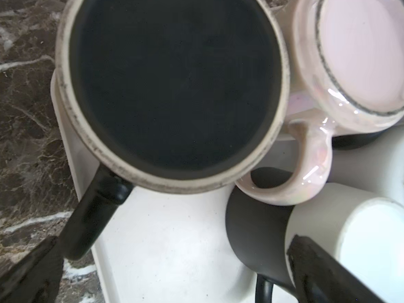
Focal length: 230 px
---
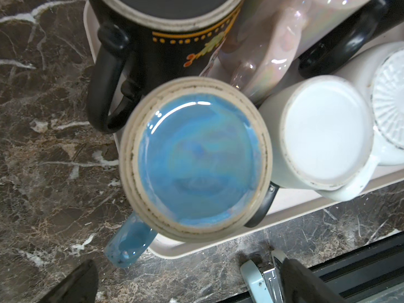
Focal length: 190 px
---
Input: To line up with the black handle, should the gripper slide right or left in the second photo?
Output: Right
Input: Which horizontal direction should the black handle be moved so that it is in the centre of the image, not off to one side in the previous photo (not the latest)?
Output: Right
